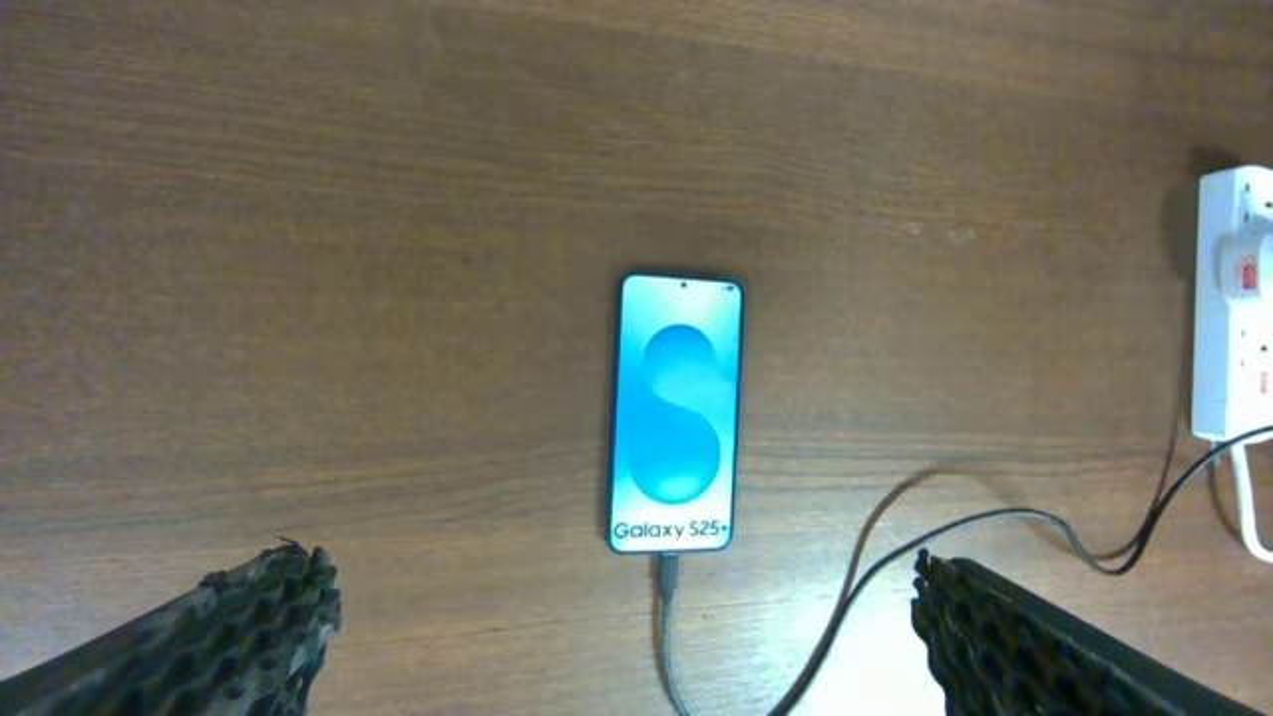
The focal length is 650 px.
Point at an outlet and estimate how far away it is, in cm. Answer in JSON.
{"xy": [1236, 191], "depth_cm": 47.7}
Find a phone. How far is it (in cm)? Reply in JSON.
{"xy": [679, 364], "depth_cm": 37.0}
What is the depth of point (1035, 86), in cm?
45.4
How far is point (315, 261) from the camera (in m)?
0.326
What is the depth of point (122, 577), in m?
0.303
